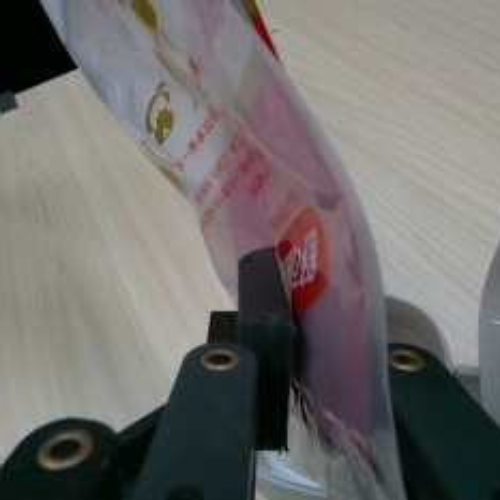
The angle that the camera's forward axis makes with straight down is 41°.
